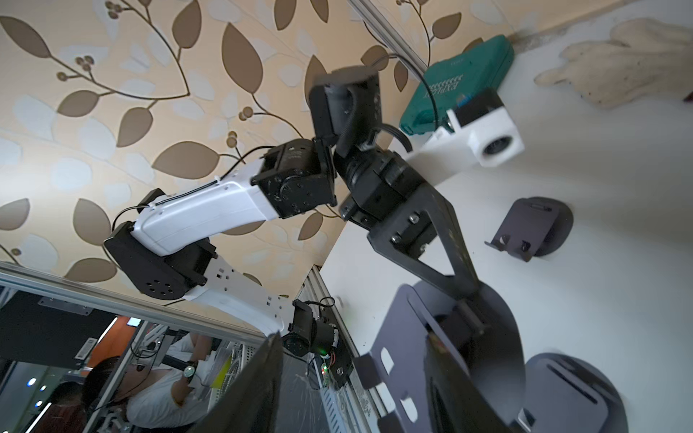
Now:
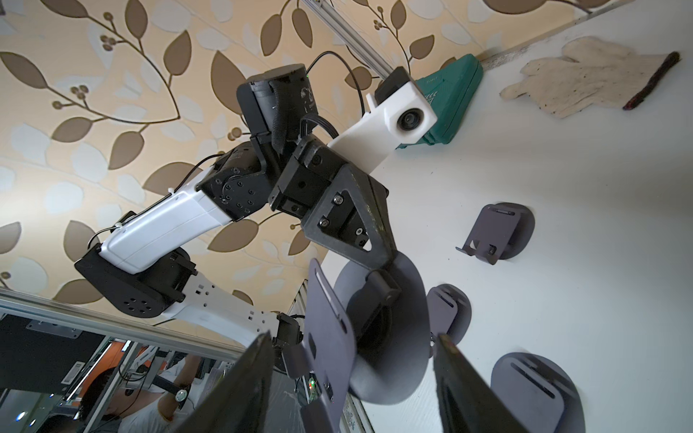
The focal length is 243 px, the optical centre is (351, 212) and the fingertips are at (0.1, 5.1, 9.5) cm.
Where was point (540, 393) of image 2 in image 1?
[580, 397]
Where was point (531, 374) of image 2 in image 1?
[570, 376]
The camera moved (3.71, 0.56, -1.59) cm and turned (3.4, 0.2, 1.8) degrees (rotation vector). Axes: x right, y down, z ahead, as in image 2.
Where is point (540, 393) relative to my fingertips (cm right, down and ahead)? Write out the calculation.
In image 1: (580, 397)
Lens distortion: small
Corrected for the turn = (580, 397) rotated by (-3.4, -0.2, -1.8) degrees = (596, 412)
Shift in x = 596 - 540 = 56 px
Pixels from centre = 596 - 351 = 245 px
Depth = (focal length * move right - pixels from centre * move ahead) / shift = (243 * 3.71 - 245 * (-1.59)) / 56 = (901.53 - (-389.55)) / 56 = 1291.08 / 56 = 23.1 cm
Right of the camera ≈ 17.9 cm
Down from the camera ≈ 16.2 cm
Offset = (right, down, depth) - fingertips = (17.9, 16.2, 23.1) - (0.1, 5.1, 9.5) = (17.8, 11.1, 13.6) cm
Between the fingers? no
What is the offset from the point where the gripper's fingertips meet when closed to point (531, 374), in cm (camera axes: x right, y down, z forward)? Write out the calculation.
In image 1: (570, 376)
Lens distortion: small
Corrected for the turn = (570, 376) rotated by (-3.4, -0.2, -1.8) degrees = (583, 390)
Shift in x = 583 - 531 = 52 px
Pixels from centre = 583 - 351 = 232 px
Depth = (focal length * move right - pixels from centre * move ahead) / shift = (243 * 3.71 - 232 * (-1.59)) / 52 = (901.53 - (-368.88)) / 52 = 1270.41 / 52 = 24.4 cm
Right of the camera ≈ 18.1 cm
Down from the camera ≈ 15.2 cm
Offset = (right, down, depth) - fingertips = (18.1, 15.2, 24.4) - (0.1, 5.1, 9.5) = (18.0, 10.1, 14.9) cm
Between the fingers? no
